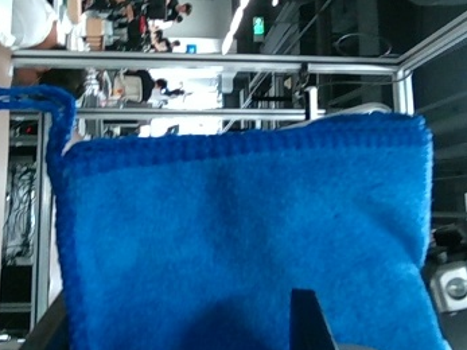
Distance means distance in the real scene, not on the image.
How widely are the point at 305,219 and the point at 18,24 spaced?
1598mm

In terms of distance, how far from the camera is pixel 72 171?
5.48 inches

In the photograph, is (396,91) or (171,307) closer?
(171,307)

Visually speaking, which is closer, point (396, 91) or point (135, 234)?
point (135, 234)

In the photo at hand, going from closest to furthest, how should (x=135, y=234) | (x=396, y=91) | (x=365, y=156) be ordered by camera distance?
1. (x=135, y=234)
2. (x=365, y=156)
3. (x=396, y=91)

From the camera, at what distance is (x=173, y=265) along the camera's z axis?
0.488ft

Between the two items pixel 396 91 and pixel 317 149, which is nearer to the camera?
pixel 317 149

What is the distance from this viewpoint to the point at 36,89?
0.479ft

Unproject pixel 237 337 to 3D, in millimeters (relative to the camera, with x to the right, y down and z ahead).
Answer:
(1, 45, 151)

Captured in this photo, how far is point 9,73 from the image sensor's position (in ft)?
4.747

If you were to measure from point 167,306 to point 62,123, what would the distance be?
0.190 feet

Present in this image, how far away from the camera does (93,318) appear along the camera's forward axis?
0.455 ft

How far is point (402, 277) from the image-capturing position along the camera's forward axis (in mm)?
168

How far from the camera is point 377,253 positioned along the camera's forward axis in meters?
0.166

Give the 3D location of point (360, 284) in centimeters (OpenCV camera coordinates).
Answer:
(3.9, 3.3, 16.4)

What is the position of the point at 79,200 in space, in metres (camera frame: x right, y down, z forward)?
(-0.041, 0.007, 0.139)

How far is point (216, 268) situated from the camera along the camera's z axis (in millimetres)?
153

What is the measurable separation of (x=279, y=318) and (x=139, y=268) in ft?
0.142

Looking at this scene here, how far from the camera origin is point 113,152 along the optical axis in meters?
0.144

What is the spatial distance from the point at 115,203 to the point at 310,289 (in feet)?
0.207

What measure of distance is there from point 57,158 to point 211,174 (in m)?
0.044

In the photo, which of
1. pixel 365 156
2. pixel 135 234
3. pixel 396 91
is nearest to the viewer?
pixel 135 234

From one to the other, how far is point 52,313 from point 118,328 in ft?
0.063
